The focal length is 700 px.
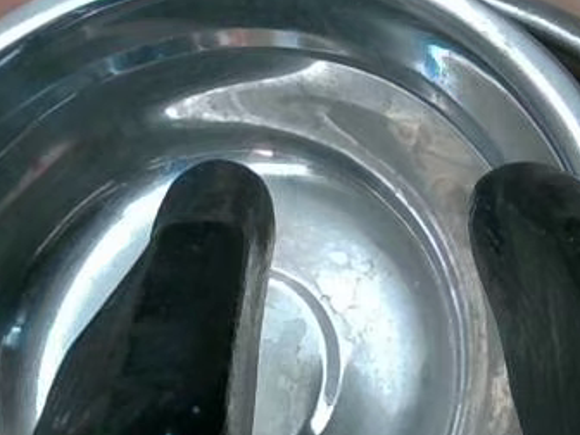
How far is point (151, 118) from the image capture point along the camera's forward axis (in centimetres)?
16.3

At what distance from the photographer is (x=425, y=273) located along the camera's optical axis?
0.142m

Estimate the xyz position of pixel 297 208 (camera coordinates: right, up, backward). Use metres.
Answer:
(0.001, 0.002, -0.156)

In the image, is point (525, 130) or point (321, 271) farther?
point (321, 271)

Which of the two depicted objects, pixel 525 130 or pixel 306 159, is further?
pixel 306 159

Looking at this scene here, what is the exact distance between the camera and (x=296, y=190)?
0.157m

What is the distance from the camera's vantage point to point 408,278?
0.143m

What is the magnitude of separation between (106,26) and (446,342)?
0.316 ft

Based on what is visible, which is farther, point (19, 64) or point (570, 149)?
point (19, 64)

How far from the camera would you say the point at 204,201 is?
8.3cm

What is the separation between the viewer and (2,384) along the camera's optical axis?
157 mm

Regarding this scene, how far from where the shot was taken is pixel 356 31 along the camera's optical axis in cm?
13.7

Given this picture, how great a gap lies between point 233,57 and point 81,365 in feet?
0.341

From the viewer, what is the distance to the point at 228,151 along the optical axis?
0.532 ft

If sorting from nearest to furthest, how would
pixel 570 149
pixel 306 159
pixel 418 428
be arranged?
pixel 570 149
pixel 418 428
pixel 306 159

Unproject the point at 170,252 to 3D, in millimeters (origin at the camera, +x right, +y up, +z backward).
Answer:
(-12, -4, -71)

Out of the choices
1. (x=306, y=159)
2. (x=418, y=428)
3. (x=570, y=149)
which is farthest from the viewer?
(x=306, y=159)

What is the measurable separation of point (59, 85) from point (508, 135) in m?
0.098

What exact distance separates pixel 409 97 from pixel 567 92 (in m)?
0.035

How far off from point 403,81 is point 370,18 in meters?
0.014

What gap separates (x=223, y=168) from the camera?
0.096m

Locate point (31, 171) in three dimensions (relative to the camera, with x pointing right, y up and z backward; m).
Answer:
(-0.061, 0.011, -0.162)
